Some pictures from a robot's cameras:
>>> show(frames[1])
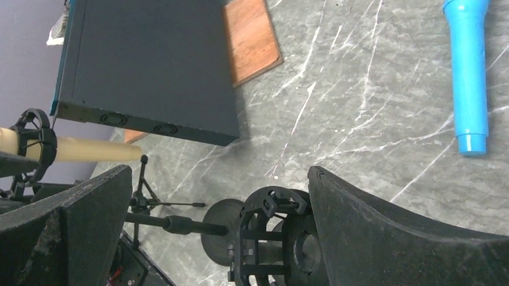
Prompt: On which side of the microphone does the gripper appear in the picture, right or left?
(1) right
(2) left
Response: (2)

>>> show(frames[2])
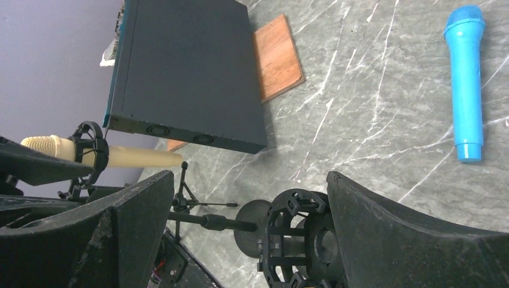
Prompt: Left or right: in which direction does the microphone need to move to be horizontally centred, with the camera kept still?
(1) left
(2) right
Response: (1)

